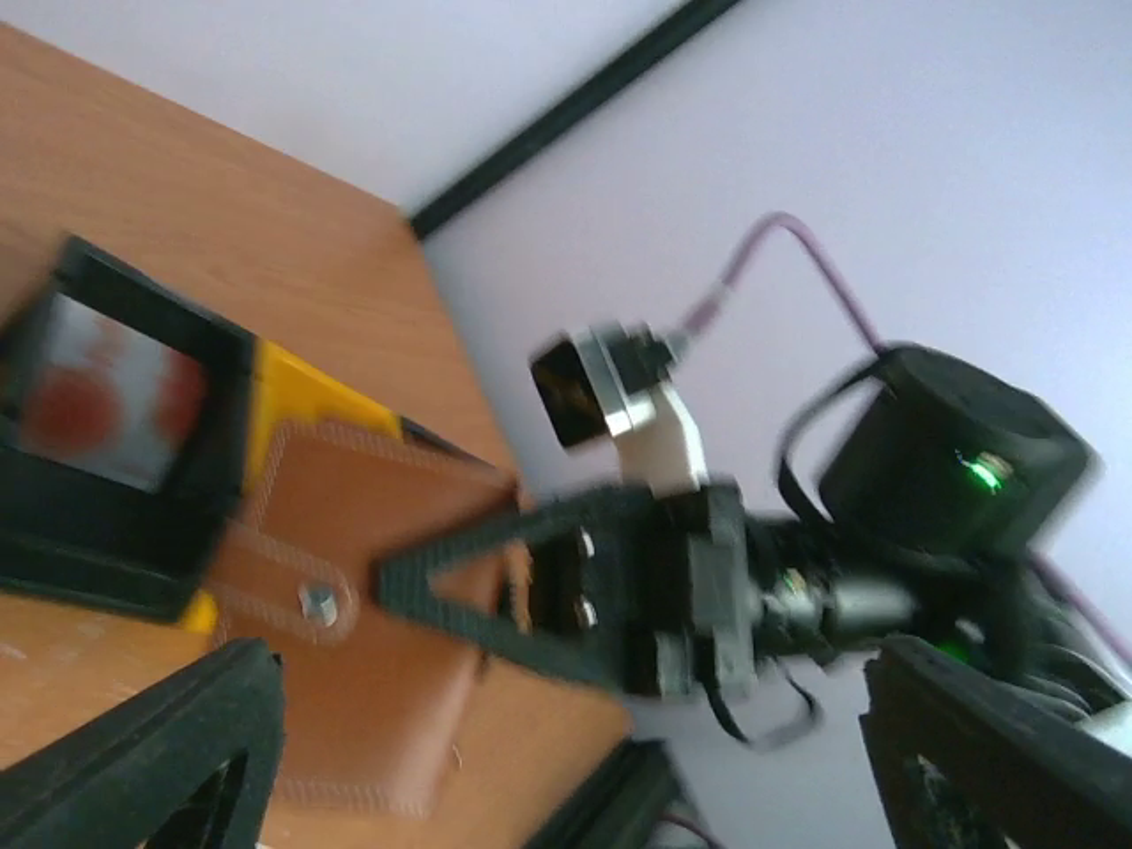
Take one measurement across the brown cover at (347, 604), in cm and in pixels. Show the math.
Real size ≈ 10.5 cm
Opposite edges: (298, 800), (389, 438)
Apparent size = √((389 - 298)² + (800 - 438)²) = 373 px
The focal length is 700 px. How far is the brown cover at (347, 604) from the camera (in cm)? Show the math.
Distance from the camera = focal length · real size / apparent size = 700 · 10.5 / 373 = 19.7 cm
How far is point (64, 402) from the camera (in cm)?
37.1
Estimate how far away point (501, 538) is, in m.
0.212
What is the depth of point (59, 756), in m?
0.063
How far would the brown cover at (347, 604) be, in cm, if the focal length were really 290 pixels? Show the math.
Distance from the camera = focal length · real size / apparent size = 290 · 10.5 / 373 = 8.2 cm
